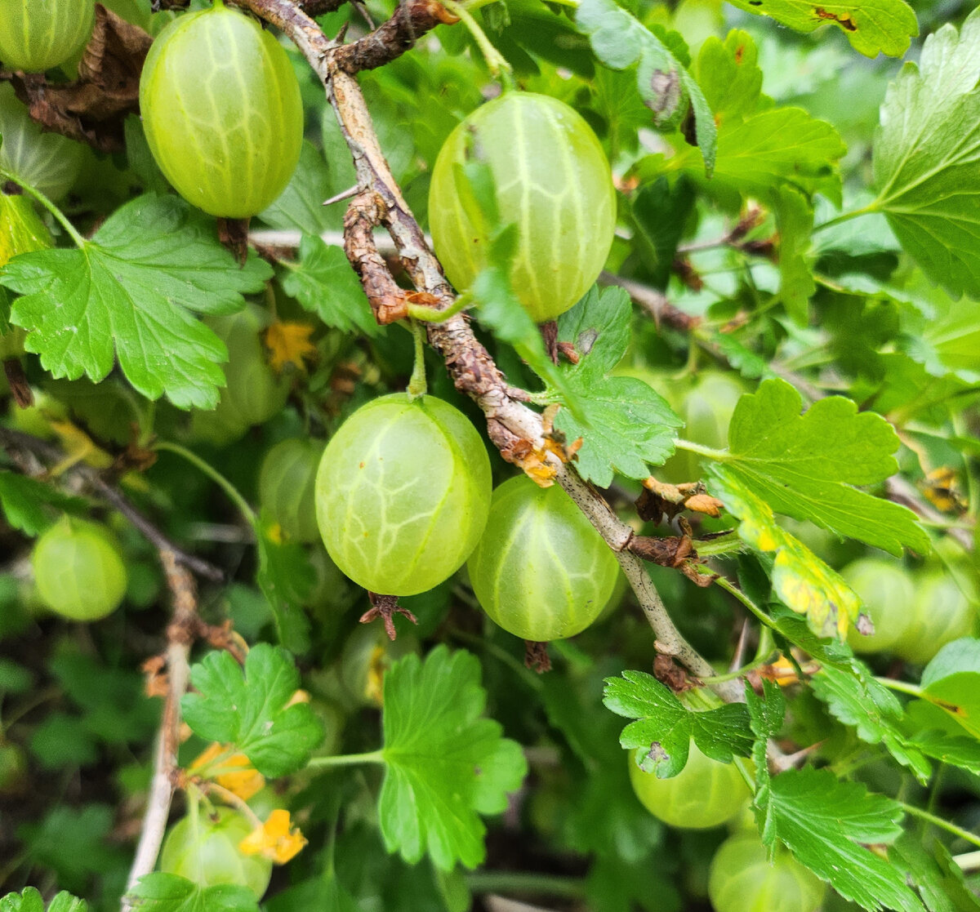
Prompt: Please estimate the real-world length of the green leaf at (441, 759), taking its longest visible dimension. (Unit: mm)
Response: 31 mm

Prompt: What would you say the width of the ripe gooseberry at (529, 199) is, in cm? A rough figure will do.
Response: 2 cm

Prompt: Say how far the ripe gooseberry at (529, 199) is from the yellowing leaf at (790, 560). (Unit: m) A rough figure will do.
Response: 0.05 m

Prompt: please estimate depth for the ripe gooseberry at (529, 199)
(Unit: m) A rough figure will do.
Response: 0.10 m

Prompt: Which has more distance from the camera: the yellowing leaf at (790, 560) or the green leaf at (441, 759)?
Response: The green leaf

